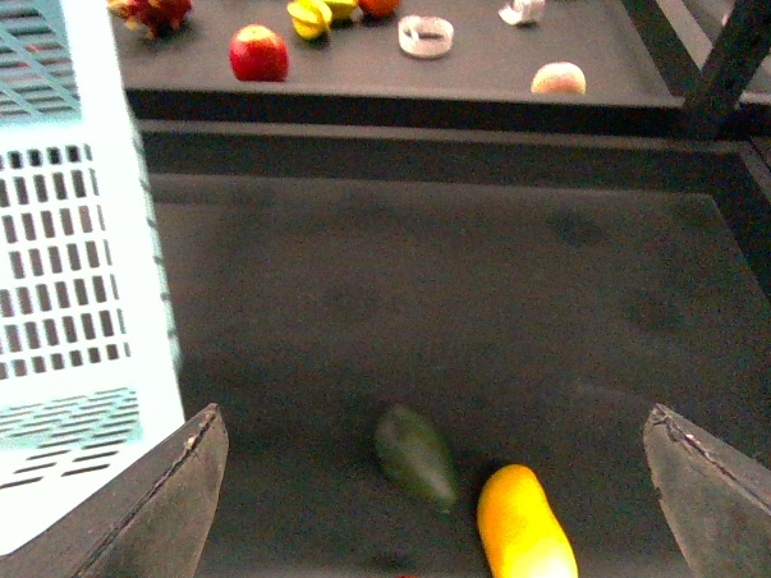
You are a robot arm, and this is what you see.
Compute the up-down displacement of the mango at (527, 540) from the gripper's pointing axis in the gripper's own frame. I need it in cm. Digits only. Use signs: + is down.
27
Compute the up-down displacement of the dark green fruit at (418, 455) from the gripper's pointing axis in the gripper's own frame. I need it in cm. Digits only. Count down as positive.
25
Advance the TCP 29 centimeters along its approach direction: would it remain short of the mango at (527, 540)?
No.
